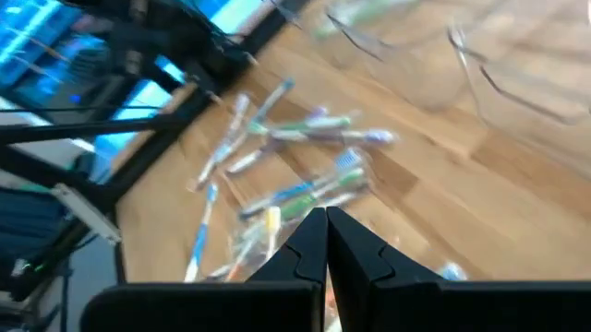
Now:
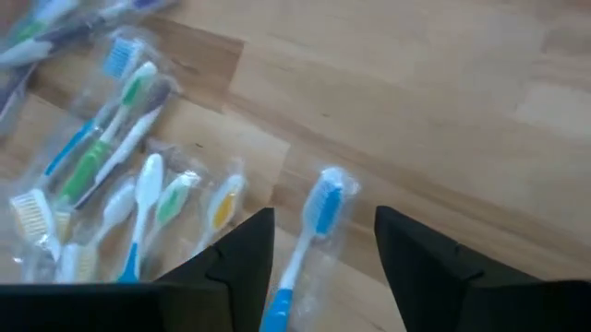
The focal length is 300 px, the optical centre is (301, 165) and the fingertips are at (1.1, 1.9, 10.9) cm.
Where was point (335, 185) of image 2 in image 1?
[453, 273]
